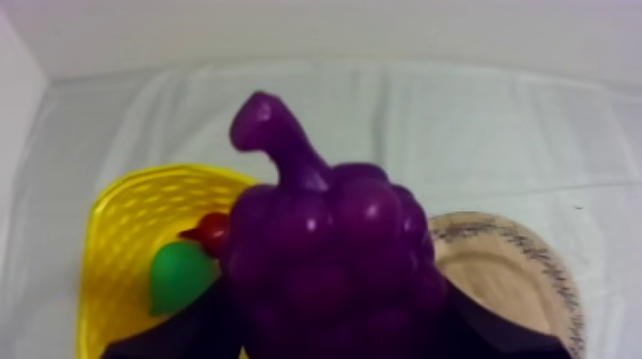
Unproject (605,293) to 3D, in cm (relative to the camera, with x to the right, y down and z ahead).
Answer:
(38.5, 15.0, 37.4)

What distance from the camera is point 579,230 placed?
43.0 cm

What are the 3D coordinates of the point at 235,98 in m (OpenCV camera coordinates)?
(-0.122, -0.120, 0.512)

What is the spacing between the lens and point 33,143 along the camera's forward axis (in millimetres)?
462

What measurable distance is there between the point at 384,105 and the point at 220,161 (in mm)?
241

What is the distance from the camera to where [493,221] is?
1.434ft

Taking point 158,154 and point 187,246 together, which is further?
point 158,154

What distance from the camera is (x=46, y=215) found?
417 mm

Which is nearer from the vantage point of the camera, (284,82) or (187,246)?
(187,246)

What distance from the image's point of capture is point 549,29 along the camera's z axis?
1.597ft

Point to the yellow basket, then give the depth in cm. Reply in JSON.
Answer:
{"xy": [119, 239], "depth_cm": 32.2}

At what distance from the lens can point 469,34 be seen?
0.511 metres

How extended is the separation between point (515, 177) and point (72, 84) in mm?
726

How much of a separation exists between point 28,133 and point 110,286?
0.369m

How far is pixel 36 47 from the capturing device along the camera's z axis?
1.442 feet

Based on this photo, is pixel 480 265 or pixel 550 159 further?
pixel 550 159

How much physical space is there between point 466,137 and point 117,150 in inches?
19.62

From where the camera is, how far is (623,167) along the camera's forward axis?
467 millimetres
